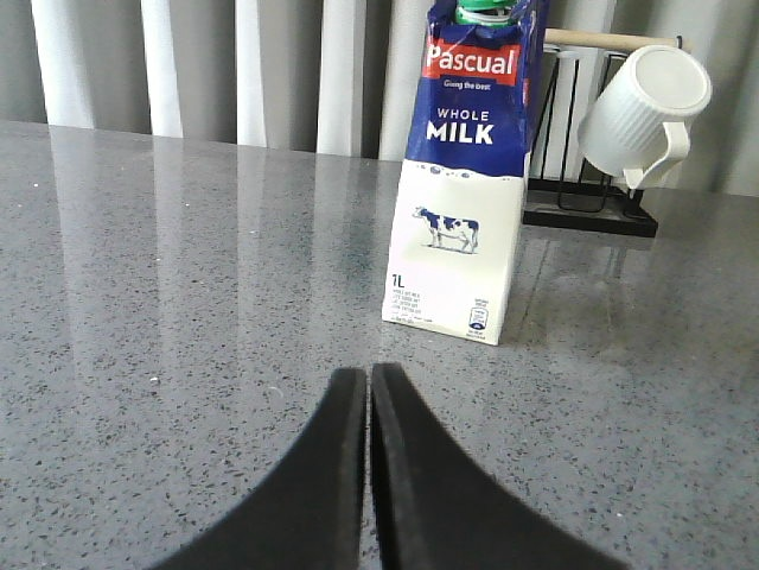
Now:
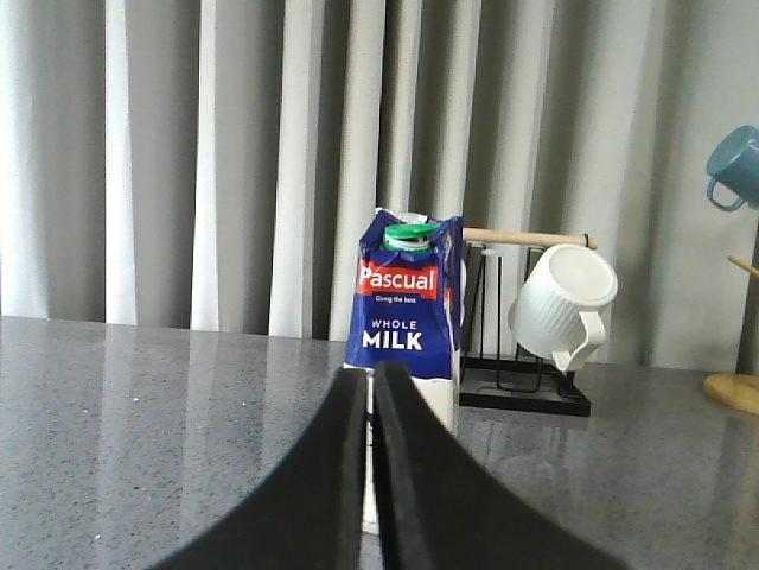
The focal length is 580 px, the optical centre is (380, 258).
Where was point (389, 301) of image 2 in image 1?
[459, 86]
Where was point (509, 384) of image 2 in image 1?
[570, 204]
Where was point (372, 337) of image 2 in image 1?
[438, 129]
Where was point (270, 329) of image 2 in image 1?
[318, 147]
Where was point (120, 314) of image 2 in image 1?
[165, 125]
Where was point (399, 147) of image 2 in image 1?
out of view
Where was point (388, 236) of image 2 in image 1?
[461, 9]
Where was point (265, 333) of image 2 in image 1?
[313, 150]
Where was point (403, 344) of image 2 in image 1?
[472, 138]
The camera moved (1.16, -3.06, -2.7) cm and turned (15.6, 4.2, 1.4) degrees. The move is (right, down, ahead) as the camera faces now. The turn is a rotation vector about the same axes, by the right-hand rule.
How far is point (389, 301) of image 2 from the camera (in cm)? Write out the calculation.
Match in image 1: (459, 86)
Lens distortion: small
Without the rotation = (459, 86) rotated by (-15.6, -4.2, -1.4) degrees = (411, 248)
Parallax in y = 248 − 301 = -53 px
Pixels from centre = 248 − 258 = -10 px
Depth = (focal length × move down − pixels from centre × move ahead) / parallax = (580 × (-3.06) − (-10) × (-2.7)) / (-53) = (-1774.8 − 27) / (-53) = -1801.8 / (-53) = 34.0 cm
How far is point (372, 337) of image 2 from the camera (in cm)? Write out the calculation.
Match in image 1: (438, 129)
Lens distortion: small
Without the rotation = (438, 129) rotated by (-15.6, -4.2, -1.4) degrees = (393, 288)
Parallax in y = 288 − 337 = -49 px
Pixels from centre = 288 − 258 = 30 px
Depth = (focal length × move down − pixels from centre × move ahead) / parallax = (580 × (-3.06) − 30 × (-2.7)) / (-49) = (-1774.8 − (-81)) / (-49) = -1693.8 / (-49) = 34.6 cm
